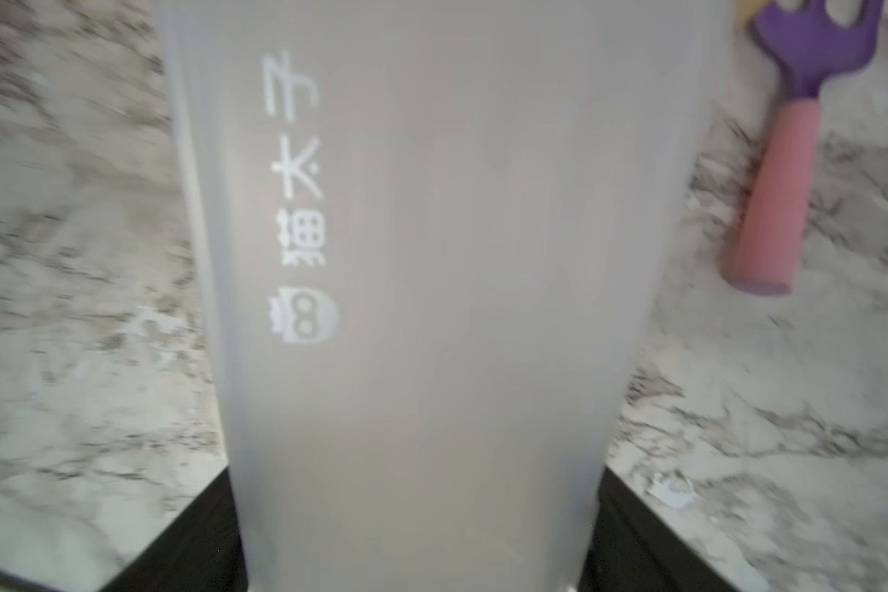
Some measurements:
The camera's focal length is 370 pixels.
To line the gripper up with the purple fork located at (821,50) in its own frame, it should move 23.5 cm right and 9.9 cm up.
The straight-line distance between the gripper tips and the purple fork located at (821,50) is 31.2 cm.
